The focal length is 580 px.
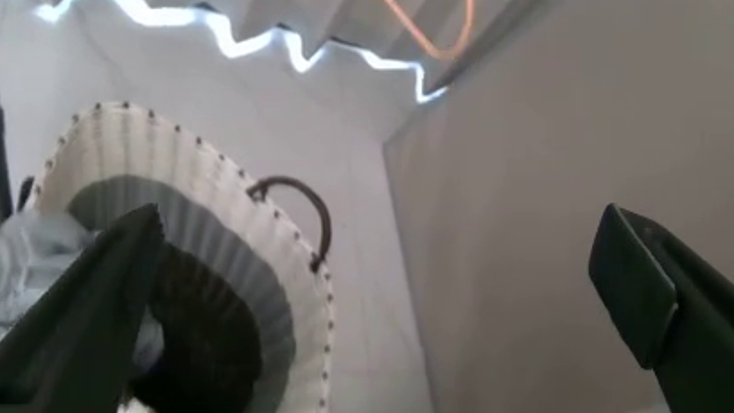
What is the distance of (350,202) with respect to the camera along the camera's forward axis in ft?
4.735

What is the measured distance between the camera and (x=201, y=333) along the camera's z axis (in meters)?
1.066

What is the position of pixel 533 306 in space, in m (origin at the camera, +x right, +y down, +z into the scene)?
(0.312, 0.189, 1.106)

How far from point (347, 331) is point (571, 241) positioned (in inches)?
20.15

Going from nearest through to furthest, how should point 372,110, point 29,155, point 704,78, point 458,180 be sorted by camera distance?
1. point 704,78
2. point 29,155
3. point 458,180
4. point 372,110

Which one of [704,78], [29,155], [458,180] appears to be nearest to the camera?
[704,78]

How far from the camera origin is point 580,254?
3.411 feet

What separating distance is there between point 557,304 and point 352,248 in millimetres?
501

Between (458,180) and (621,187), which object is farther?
(458,180)

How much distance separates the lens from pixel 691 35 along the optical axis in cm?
94.2

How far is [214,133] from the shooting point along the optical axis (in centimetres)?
134.3

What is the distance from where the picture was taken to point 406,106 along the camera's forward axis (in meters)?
1.673

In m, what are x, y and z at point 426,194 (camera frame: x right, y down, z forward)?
(0.140, -0.026, 1.424)

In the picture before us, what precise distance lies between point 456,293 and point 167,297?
60.8 centimetres

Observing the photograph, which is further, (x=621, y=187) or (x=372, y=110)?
(x=372, y=110)

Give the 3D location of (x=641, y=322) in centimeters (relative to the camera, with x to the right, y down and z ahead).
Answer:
(8.1, 3.4, 17.4)

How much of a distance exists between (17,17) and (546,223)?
1.186 m

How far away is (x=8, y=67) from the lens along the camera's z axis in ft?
3.867

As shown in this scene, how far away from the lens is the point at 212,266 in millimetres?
1019

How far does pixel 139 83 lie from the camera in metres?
1.301

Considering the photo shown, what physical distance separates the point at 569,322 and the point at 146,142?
765 mm

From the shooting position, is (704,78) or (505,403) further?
(505,403)

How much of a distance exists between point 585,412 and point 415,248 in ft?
1.836
